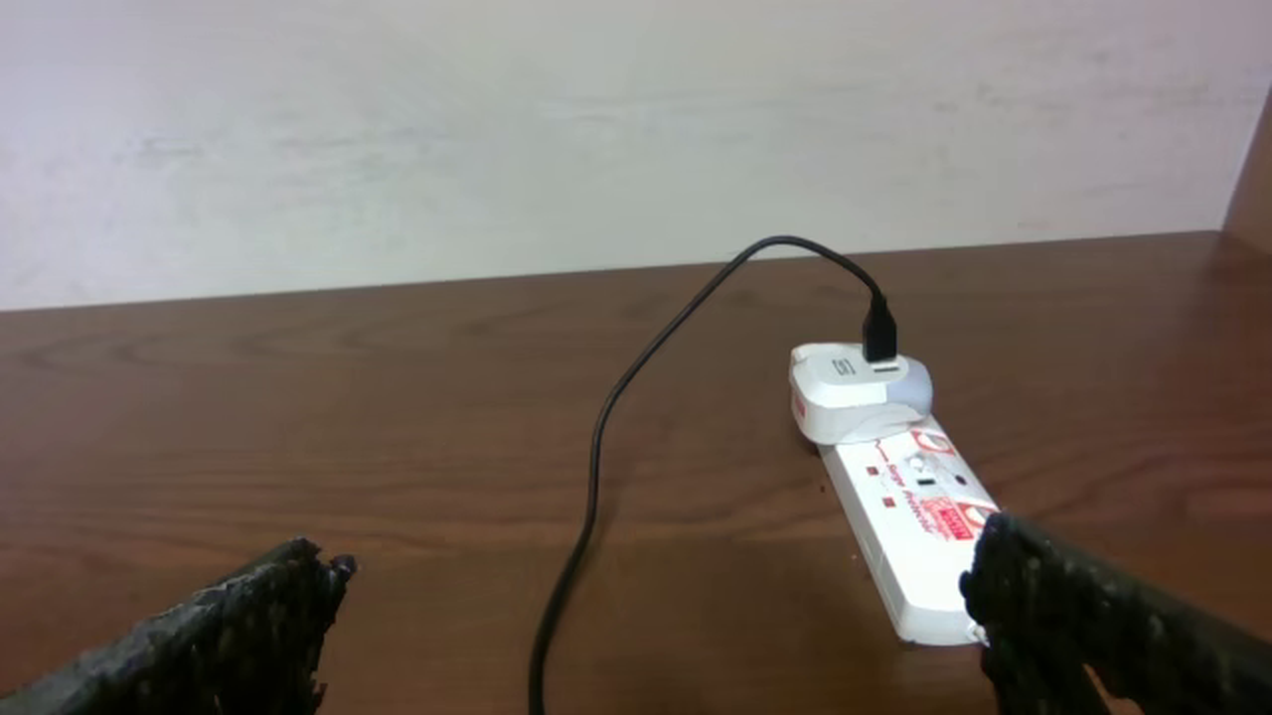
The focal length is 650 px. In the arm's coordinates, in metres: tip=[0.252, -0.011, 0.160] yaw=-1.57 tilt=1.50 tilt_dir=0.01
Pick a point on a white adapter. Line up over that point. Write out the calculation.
White adapter: pixel (917, 499)
Going straight down, the gripper lands: below the picture
Error right in the picture ~ 0.125 m
Error up in the picture ~ 0.171 m
Picture right, in the arm's axes = (cos(yaw), sin(yaw)) = (cos(-1.57), sin(-1.57)) = (0.001, -1.000)
Picture up, in the arm's axes = (-sin(yaw), cos(yaw)) = (1.000, 0.001)
Move = error right * picture right + error up * picture up = 0.125 * (0.001, -1.000) + 0.171 * (1.000, 0.001) = (0.171, -0.125) m
New position = tip + move = (0.252, -0.011) + (0.171, -0.125) = (0.423, -0.136) m
Distance to move = sqrt(0.171**2 + (-0.125)**2) = 0.212 m
Lined up already (within 0.02 m)? 0.212 >= 0.02, so no
